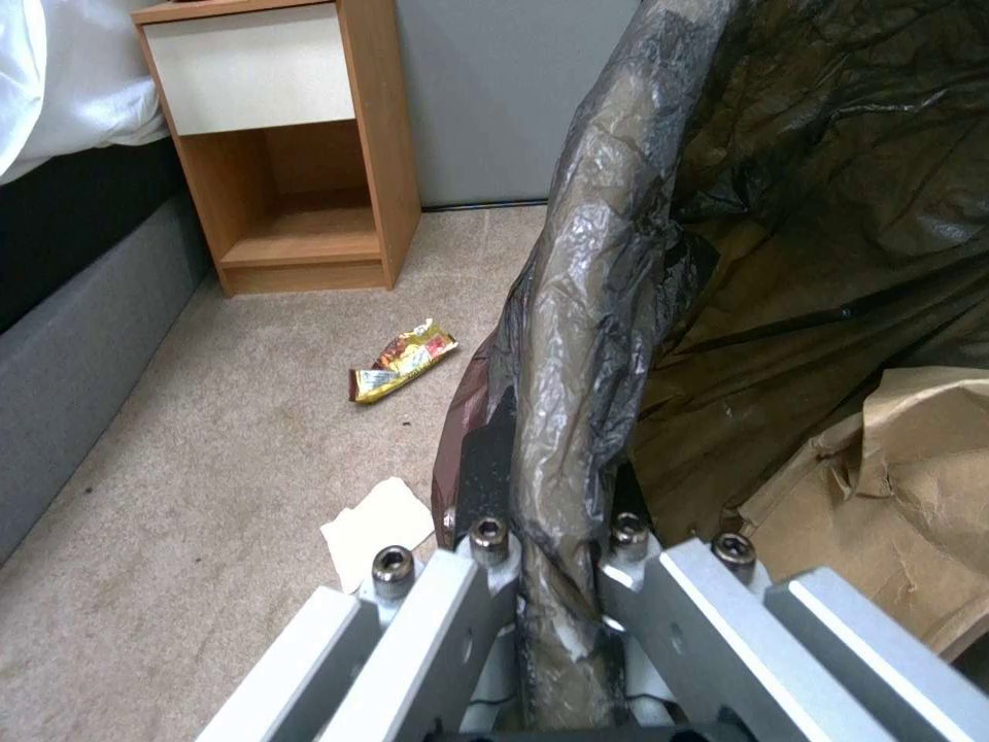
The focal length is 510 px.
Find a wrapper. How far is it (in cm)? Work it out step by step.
Pixel: (413, 351)
Opposite edges: (349, 396), (443, 331)
Span in the image = √((443 − 349)² + (396 − 331)²) = 114 px
Physical span ≈ 18.4 cm
Distance from the camera = focal length × physical span / span in the image = 510 × 18.4 / 114 = 82.3 cm
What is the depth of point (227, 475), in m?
0.70
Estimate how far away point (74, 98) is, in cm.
72.0
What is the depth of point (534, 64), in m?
1.00
